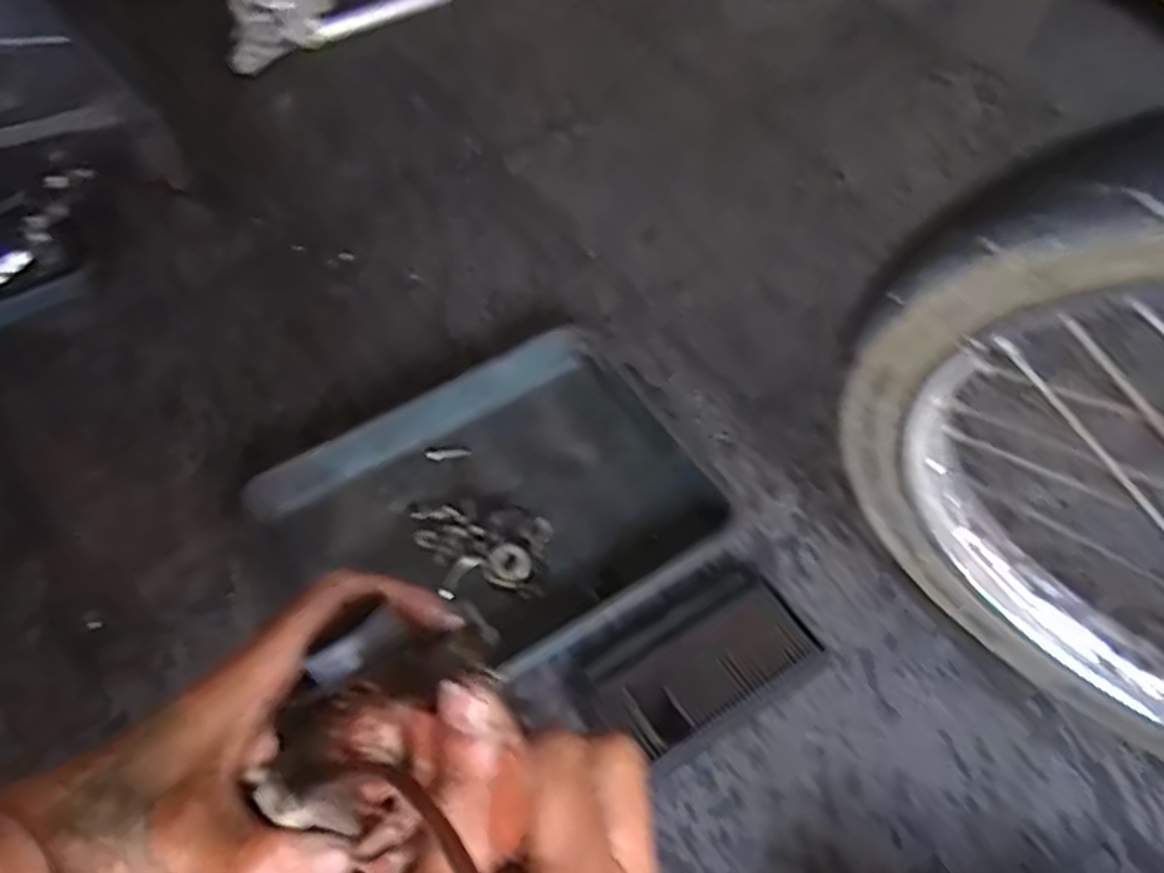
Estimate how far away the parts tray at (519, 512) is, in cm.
74.5
